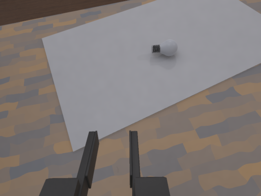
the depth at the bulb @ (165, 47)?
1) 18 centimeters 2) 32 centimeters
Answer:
2
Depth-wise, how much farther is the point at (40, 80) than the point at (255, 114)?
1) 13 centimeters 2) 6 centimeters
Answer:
2
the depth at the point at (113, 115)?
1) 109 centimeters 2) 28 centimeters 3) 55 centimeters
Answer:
2
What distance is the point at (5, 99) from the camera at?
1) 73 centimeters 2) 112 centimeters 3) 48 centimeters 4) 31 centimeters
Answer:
4
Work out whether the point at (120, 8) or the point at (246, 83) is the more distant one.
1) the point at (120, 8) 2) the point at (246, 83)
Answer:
1
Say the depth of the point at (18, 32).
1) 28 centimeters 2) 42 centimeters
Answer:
2
